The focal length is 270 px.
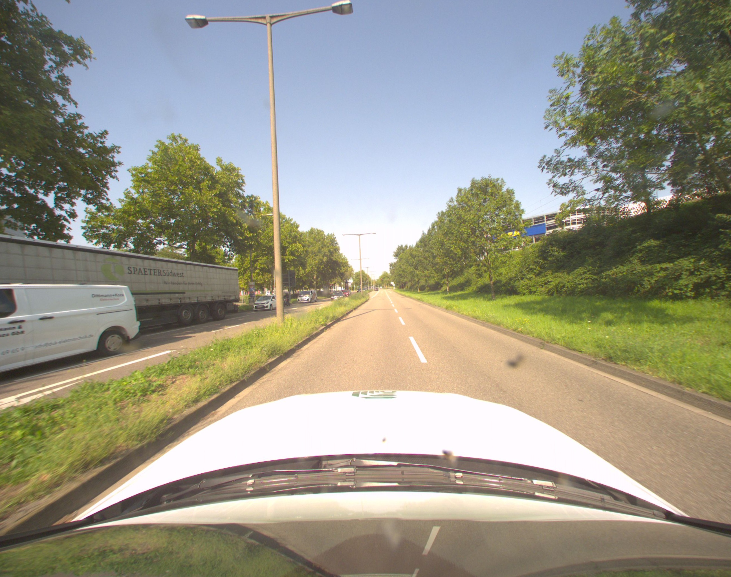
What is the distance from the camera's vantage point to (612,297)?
41.9 feet

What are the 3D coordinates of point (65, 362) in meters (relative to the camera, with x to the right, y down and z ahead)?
(-7.69, 1.88, 6.90)

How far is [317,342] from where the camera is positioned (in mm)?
8021

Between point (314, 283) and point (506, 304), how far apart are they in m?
65.0

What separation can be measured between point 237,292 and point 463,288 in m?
28.2

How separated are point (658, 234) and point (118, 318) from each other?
76.2 feet

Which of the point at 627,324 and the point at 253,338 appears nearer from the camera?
the point at 253,338

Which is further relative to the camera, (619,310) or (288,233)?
(288,233)

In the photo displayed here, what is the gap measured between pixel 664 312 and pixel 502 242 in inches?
366

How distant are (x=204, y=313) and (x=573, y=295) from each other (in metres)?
21.5

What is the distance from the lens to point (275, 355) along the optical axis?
5.78m

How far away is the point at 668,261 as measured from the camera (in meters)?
12.0

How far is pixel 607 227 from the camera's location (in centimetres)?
1848

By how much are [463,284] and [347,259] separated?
4173 cm

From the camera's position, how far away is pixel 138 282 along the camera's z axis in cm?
1163

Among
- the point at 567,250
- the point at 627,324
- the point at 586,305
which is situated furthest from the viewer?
the point at 567,250

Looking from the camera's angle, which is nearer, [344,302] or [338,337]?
[338,337]

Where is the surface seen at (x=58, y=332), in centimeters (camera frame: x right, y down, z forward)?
(-705, 102, 617)

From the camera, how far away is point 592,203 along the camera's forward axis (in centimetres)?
761

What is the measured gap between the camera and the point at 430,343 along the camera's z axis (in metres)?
7.47

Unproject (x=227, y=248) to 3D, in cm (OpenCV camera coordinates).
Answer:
(-1267, -335, 2414)

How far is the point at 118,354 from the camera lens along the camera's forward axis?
7558mm

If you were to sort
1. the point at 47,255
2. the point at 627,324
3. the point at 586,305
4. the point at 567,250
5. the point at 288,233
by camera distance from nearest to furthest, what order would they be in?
the point at 627,324 → the point at 47,255 → the point at 586,305 → the point at 567,250 → the point at 288,233
